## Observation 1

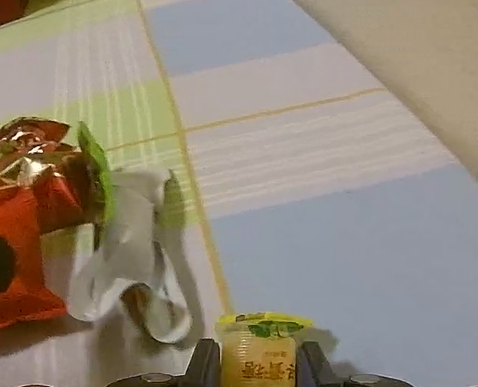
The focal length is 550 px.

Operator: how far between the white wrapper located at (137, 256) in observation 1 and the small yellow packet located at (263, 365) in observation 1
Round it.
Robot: 8 cm
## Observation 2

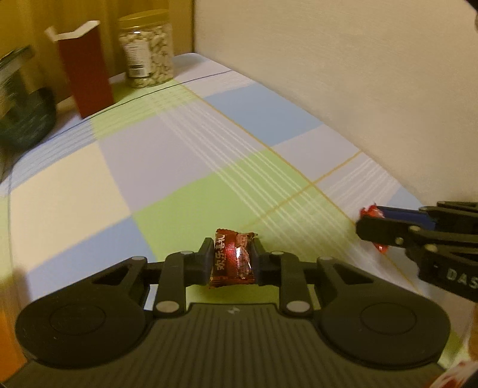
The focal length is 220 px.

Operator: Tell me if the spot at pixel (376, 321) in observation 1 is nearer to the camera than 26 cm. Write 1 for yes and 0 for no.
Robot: 1
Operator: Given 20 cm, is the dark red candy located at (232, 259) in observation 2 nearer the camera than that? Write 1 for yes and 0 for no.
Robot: 1
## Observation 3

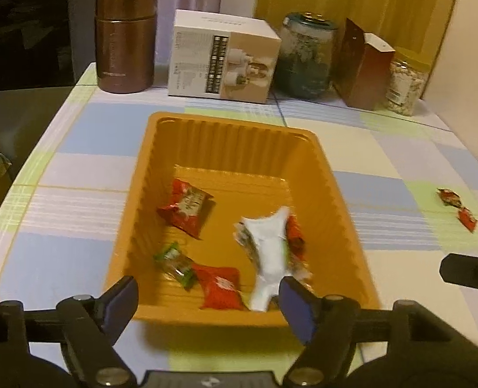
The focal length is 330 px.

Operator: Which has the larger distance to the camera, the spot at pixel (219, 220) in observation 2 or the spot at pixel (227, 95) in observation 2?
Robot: the spot at pixel (227, 95) in observation 2
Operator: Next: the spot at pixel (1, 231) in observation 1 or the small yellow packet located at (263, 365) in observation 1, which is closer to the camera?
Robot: the small yellow packet located at (263, 365) in observation 1
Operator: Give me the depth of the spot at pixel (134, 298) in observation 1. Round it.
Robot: 20 cm
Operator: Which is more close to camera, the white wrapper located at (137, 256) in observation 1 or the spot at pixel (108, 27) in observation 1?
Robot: the white wrapper located at (137, 256) in observation 1
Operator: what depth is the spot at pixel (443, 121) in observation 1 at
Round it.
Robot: 26 cm
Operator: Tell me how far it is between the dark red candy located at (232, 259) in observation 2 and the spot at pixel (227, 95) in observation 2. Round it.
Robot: 28 cm
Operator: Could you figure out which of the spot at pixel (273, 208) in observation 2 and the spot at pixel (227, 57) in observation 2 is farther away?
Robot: the spot at pixel (227, 57) in observation 2
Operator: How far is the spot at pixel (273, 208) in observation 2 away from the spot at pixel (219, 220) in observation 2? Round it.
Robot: 5 cm
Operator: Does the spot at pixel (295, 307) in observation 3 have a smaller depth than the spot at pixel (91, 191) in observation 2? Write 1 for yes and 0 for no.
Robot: 1
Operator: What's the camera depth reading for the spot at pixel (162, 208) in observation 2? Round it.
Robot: 21 cm
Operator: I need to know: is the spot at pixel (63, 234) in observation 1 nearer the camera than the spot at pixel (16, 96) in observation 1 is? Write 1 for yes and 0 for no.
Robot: 1
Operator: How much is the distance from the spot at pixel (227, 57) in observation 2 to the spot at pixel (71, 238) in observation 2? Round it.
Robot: 43 cm
